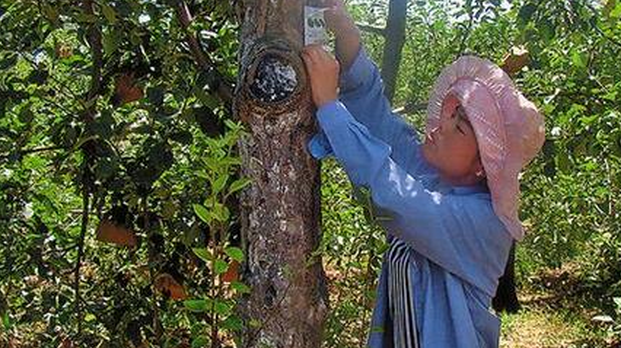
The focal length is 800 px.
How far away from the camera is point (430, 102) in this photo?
79.8 inches

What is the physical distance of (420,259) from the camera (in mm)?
1845

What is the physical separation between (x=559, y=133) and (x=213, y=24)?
3.95ft

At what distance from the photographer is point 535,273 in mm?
8118

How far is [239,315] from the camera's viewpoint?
1618 mm

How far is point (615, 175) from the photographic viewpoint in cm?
412

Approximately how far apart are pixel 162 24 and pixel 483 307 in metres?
1.27

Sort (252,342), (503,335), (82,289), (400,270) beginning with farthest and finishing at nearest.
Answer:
(503,335) → (82,289) → (400,270) → (252,342)

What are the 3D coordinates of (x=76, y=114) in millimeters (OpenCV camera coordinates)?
(-648, -166, 2243)

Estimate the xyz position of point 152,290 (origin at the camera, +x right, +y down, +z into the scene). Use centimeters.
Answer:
(-48, 35, 245)

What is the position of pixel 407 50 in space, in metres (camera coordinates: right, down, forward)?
(0.86, -1.09, 7.01)

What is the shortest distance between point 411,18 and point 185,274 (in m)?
3.46

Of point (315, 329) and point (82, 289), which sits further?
point (82, 289)

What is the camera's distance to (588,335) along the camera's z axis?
600 centimetres

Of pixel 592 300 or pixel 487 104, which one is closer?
pixel 487 104

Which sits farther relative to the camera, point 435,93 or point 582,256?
point 582,256

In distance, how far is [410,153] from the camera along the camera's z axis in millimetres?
2088

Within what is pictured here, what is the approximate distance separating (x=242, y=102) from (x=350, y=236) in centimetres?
128

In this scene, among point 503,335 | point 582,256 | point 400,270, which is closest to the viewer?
point 400,270

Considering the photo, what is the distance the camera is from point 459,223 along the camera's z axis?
1.72m

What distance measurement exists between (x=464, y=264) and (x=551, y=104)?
110 cm

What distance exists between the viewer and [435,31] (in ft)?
17.5

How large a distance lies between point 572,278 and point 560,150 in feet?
18.5
